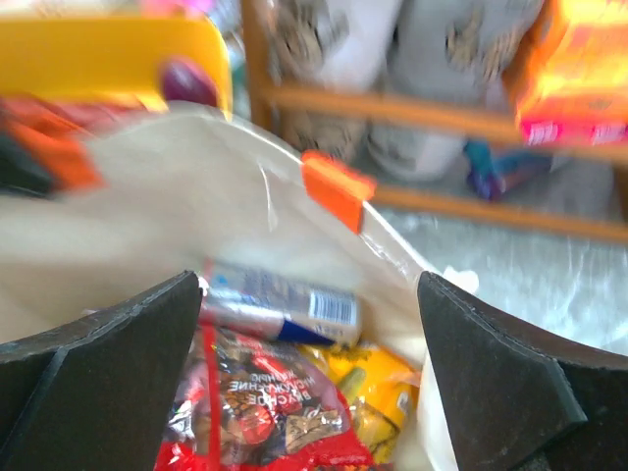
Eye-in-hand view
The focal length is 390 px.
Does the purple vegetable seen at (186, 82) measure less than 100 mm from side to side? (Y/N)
Y
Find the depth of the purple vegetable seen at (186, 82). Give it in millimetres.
440 mm
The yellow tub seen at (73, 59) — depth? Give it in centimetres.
43.4 cm
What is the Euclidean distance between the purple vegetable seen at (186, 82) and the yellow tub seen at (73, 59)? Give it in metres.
0.131 m
